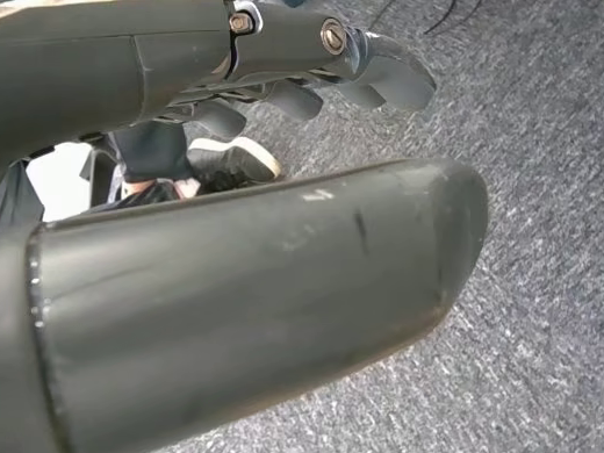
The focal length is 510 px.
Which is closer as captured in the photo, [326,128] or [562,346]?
[562,346]

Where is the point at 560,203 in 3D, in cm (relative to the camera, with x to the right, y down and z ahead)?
(34.3, -3.0, 67.0)

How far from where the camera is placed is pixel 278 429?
0.797m

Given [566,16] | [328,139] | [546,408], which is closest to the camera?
[546,408]

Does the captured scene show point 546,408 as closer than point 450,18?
Yes

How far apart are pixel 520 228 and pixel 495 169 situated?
0.104 m

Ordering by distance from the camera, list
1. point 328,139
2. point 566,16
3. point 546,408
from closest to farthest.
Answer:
point 546,408 → point 566,16 → point 328,139

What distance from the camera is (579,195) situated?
0.660 meters

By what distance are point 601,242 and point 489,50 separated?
37.8 cm

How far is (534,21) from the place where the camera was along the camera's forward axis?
2.623ft

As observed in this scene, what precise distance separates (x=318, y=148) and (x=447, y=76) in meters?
0.271

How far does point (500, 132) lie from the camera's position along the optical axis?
0.761 meters

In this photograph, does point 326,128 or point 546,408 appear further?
point 326,128

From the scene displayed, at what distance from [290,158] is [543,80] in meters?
0.476

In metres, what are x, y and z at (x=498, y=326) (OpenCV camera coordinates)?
(0.256, 0.130, 0.659)

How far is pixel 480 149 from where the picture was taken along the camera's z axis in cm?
77.1

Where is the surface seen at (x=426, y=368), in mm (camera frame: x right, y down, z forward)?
(170, 194, 693)

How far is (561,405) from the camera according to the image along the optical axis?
584 mm

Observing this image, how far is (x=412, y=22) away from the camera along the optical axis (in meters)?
0.959

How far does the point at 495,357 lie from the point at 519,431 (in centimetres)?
9.0

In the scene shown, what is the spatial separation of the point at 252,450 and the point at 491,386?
0.396 metres

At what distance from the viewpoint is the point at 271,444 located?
0.793 m

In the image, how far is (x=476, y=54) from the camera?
84.2cm
